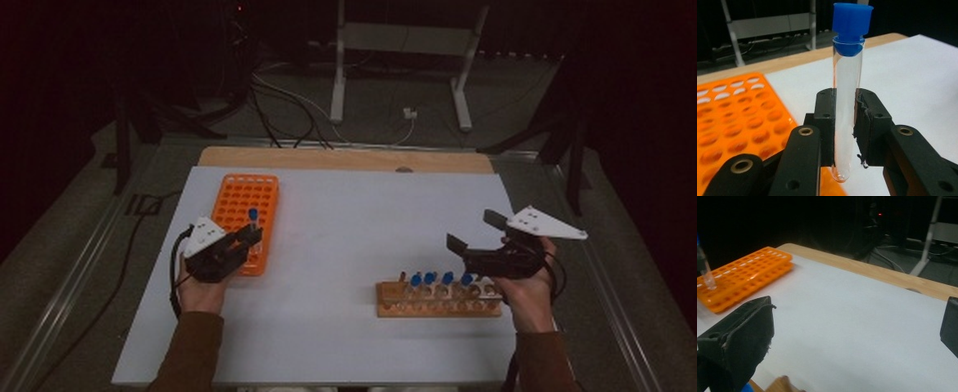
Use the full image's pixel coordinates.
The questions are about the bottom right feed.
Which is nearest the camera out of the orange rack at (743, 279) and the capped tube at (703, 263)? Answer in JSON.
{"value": "capped tube"}

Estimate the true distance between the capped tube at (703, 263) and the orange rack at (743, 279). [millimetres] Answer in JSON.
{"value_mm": 101}

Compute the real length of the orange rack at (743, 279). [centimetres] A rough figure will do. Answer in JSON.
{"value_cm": 23}

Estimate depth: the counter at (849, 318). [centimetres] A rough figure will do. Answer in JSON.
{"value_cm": 36}

